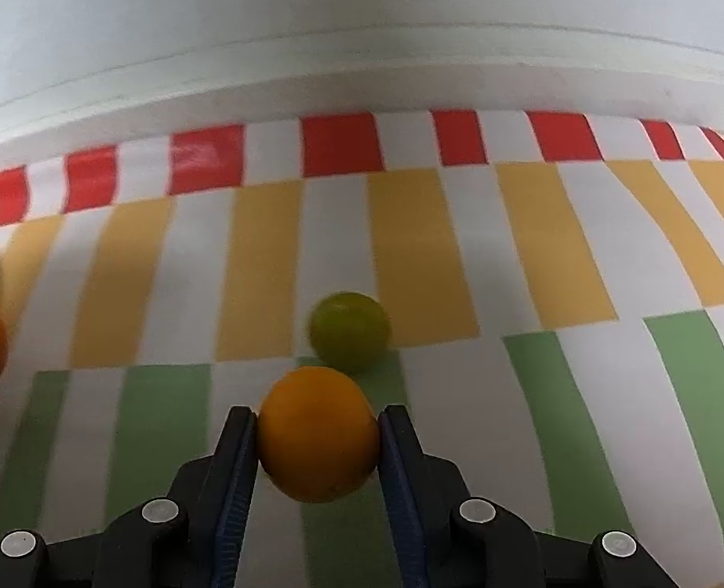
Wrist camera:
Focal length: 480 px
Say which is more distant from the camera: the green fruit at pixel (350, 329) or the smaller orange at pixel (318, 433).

The green fruit

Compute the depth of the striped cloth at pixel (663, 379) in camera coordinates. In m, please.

0.164 m

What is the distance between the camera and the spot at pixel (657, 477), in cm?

13.9 cm

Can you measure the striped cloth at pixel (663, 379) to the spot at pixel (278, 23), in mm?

250 mm

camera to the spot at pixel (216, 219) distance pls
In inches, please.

9.0 in

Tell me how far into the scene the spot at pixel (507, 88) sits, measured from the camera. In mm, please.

255 mm

